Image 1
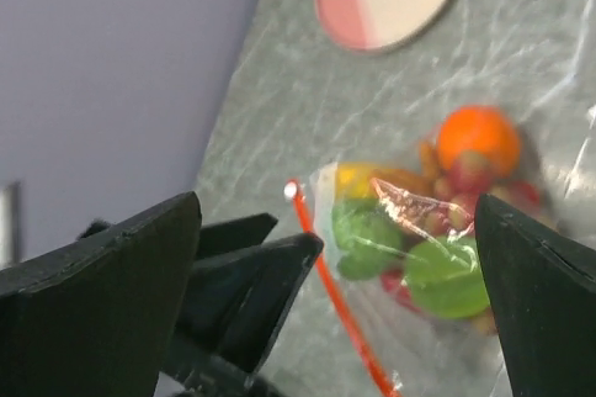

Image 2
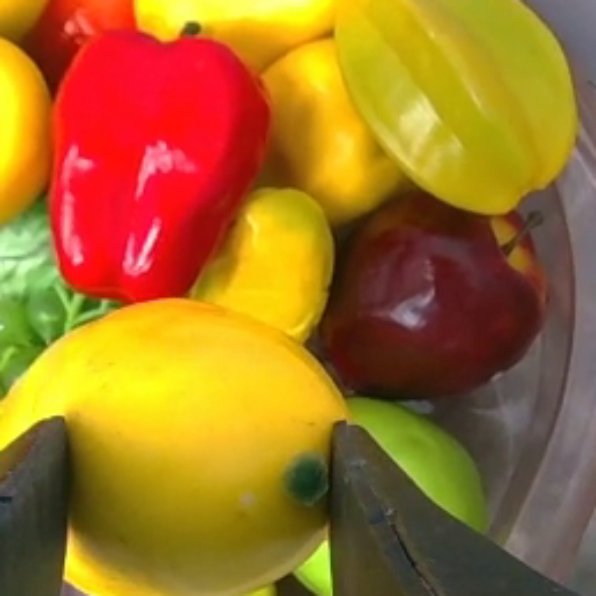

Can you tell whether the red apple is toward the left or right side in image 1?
right
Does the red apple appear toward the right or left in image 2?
right
